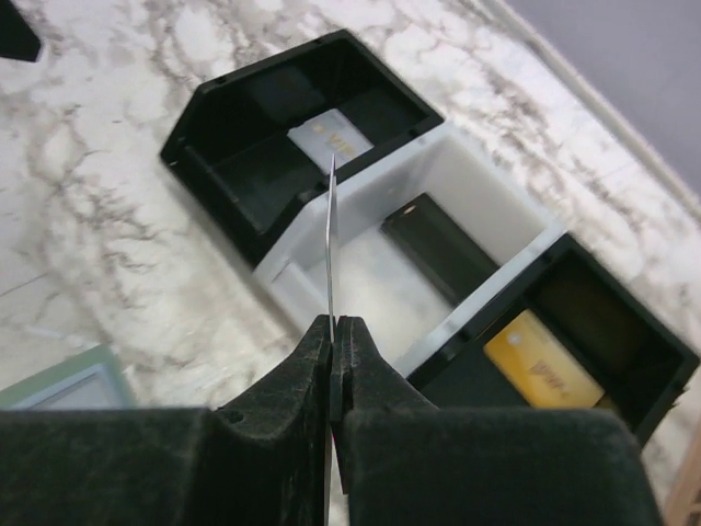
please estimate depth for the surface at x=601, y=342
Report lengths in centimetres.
Around 34.9 centimetres.
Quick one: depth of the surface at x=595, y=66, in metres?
It's roughly 0.545 metres from the lens.
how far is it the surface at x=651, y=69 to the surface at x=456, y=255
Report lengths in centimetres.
Best guess: 32.8 centimetres.
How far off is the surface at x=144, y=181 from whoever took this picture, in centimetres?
I'd estimate 38.0 centimetres.
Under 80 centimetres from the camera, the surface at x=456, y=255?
yep
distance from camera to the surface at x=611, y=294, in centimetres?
Around 32.2 centimetres.
